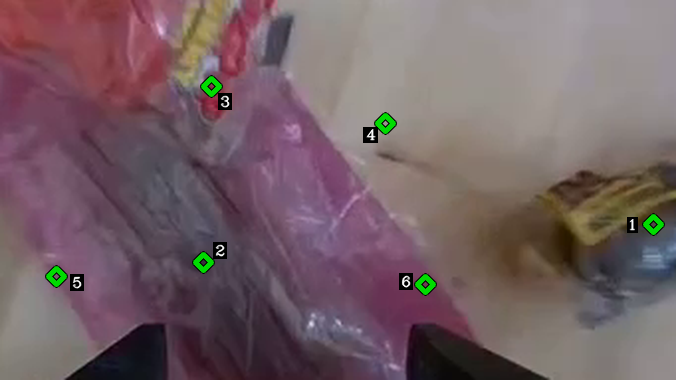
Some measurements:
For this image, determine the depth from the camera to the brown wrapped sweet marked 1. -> 11.8 centimeters
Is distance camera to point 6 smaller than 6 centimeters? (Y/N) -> N
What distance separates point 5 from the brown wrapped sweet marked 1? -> 10.6 centimeters
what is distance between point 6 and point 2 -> 4.3 centimeters
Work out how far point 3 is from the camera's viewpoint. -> 12.2 centimeters
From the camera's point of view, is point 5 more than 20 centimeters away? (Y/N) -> N
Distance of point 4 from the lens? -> 13.2 centimeters
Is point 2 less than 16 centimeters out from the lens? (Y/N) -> Y
